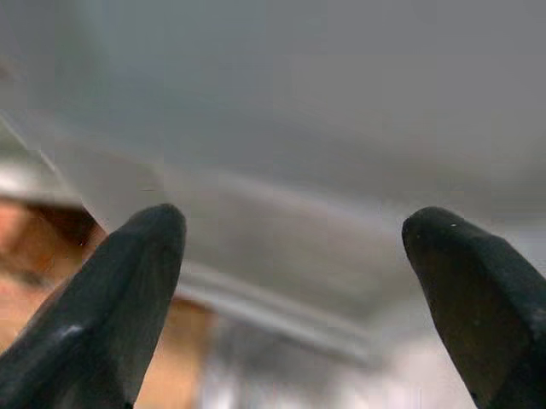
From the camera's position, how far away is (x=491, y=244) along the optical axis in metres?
0.072

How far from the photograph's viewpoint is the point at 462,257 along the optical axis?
0.242 feet

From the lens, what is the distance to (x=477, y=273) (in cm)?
6.9

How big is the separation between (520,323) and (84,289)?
75 millimetres

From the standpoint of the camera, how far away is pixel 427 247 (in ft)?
0.288

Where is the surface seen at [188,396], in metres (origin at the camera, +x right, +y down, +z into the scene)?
(-0.174, 0.403, 0.705)

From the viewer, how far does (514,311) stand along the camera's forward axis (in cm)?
6.0

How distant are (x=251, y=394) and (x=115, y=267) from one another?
0.751 m

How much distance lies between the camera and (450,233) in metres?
0.080

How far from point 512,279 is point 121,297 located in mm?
71

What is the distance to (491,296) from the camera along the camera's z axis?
0.214 ft

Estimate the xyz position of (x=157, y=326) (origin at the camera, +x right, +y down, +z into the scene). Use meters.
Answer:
(-0.027, 0.030, 0.081)

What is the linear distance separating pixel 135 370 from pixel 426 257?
0.240 feet

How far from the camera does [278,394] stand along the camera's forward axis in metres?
0.706

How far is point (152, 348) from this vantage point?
7.9 centimetres

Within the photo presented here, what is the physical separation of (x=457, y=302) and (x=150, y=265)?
67 millimetres

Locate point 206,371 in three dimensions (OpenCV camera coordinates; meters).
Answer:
(-0.139, 0.363, 0.727)

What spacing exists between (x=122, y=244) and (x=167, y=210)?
2.1 cm
